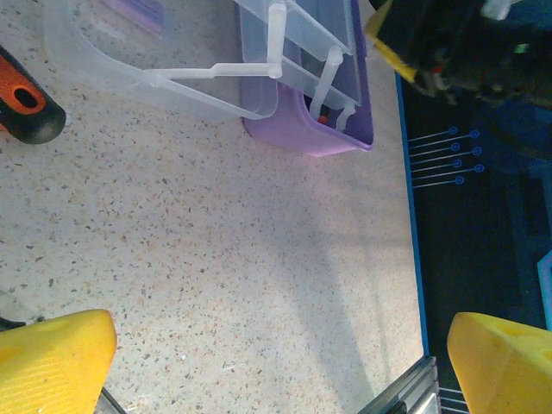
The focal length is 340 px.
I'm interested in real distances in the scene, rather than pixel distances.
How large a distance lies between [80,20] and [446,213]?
71.3 cm

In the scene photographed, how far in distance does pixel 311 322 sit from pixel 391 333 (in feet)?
0.773

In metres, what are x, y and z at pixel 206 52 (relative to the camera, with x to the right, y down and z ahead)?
(-0.061, -0.136, 0.293)

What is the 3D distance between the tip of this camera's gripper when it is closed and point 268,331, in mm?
232

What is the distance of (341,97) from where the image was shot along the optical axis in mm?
275

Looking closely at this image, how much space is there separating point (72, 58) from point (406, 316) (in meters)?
0.612

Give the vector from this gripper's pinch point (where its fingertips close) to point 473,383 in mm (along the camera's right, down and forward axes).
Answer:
(48, 10, -11)

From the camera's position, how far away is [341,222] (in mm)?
451

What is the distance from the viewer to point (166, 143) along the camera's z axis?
9.83 inches

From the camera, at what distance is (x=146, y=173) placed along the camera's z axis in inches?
9.20

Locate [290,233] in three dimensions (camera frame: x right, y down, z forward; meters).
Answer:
(0.015, 0.028, 0.358)

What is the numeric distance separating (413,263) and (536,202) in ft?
0.812

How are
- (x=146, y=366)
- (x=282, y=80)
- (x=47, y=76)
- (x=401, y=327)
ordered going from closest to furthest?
(x=47, y=76)
(x=146, y=366)
(x=282, y=80)
(x=401, y=327)

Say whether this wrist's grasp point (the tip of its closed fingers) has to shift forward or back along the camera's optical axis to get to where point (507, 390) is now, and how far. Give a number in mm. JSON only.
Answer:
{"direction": "back", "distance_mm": 22}

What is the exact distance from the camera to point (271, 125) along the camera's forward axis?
30.0 centimetres

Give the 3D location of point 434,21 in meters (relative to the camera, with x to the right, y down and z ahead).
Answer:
(0.132, -0.155, 0.278)

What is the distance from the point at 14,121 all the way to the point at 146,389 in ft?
0.564

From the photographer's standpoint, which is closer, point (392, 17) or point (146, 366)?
point (146, 366)

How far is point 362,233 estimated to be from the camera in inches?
19.74

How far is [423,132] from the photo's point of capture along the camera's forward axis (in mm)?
759

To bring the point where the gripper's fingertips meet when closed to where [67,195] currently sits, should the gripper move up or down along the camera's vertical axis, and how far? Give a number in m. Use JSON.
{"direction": "up", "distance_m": 0.041}

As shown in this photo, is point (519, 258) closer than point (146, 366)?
No

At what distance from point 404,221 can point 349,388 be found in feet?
1.173

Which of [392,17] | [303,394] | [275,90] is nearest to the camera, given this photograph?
[275,90]

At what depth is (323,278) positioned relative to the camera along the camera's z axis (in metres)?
0.397

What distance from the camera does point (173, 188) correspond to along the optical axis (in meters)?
0.250
